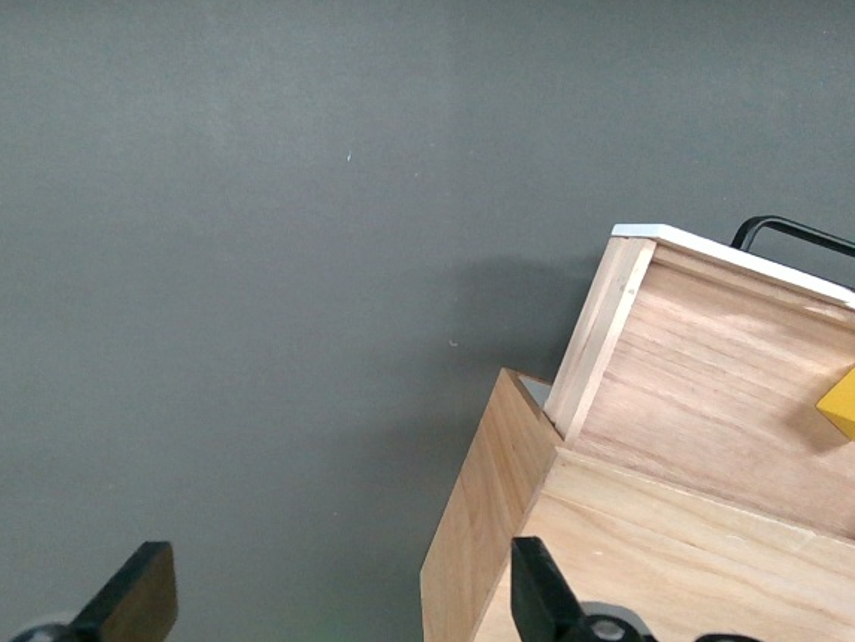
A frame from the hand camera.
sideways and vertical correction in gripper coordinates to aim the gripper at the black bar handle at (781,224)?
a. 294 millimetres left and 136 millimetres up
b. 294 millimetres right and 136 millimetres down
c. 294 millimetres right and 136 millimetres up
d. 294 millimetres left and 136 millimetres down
c.
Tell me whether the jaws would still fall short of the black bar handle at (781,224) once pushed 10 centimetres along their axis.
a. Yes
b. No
a.
